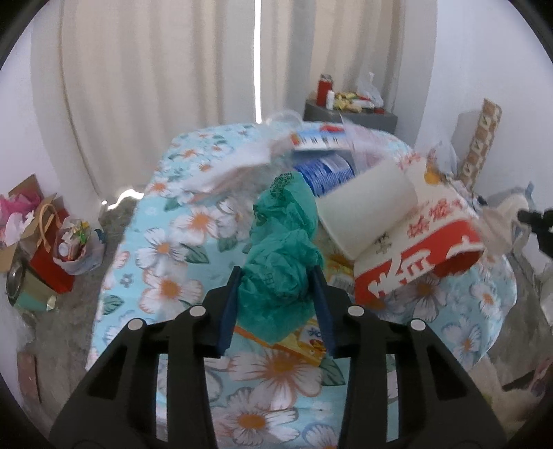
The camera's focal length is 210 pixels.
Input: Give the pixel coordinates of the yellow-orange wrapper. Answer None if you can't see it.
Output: (304,340)
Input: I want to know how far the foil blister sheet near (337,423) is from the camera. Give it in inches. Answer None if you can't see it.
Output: None
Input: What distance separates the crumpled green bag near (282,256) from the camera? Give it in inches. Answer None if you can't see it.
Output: 4.3
